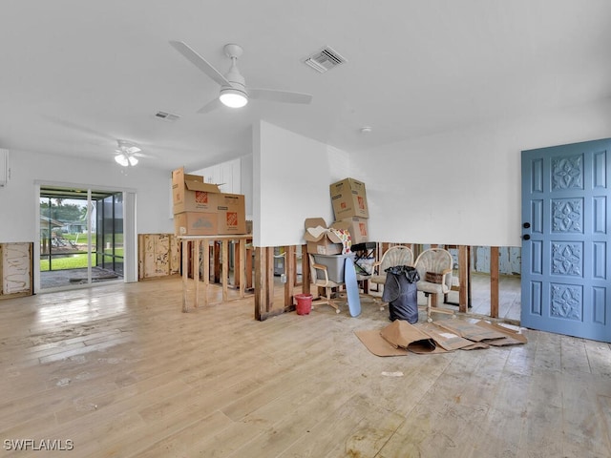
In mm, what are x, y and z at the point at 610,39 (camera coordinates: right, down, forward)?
(2350, -1460, 2201)

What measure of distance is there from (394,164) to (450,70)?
7.20ft

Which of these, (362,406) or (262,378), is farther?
(262,378)

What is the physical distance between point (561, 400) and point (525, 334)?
1474 millimetres

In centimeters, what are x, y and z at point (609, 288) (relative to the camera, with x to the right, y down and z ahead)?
(321, 63, 302)

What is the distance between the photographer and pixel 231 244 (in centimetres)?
716

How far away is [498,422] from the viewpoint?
1.77 metres

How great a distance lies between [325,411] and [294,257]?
8.63ft

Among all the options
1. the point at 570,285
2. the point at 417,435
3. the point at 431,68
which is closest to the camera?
the point at 417,435

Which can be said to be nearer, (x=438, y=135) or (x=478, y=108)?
(x=478, y=108)

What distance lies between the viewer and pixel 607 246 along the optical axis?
9.98ft

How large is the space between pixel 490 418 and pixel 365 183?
389 cm

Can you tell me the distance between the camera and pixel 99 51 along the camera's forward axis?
231cm

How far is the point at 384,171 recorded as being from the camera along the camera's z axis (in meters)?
4.90

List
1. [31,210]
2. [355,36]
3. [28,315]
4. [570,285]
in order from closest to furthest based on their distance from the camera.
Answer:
[355,36]
[570,285]
[28,315]
[31,210]

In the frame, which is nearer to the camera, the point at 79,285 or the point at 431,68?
the point at 431,68

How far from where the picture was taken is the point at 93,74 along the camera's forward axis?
2666mm

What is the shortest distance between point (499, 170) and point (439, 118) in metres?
1.05

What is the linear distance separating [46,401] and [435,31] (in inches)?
152

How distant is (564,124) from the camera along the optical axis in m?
3.37

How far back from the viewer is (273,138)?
3930 millimetres

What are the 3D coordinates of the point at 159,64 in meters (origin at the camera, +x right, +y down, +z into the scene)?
(-1.27, -1.43, 2.49)

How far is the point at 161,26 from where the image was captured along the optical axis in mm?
2029
